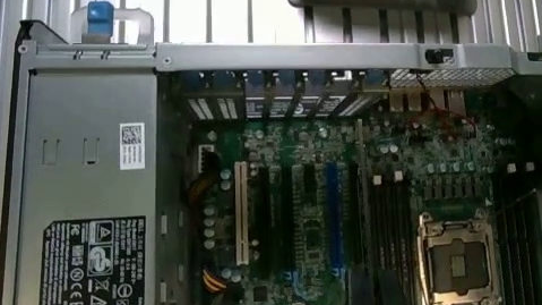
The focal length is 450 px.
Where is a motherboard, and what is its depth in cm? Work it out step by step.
Pixel: (298, 191)
Opposite edges: (200, 225), (494, 218)
Span in the image = sqrt((494 - 200)^2 + (225 - 218)^2) = 294 px
Real span ≈ 27.4 cm
Distance = focal length * real span / span in the image = 450 * 27.4 / 294 = 41.9 cm
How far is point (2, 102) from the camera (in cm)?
37.3
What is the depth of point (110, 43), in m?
0.257
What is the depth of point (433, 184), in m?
0.425
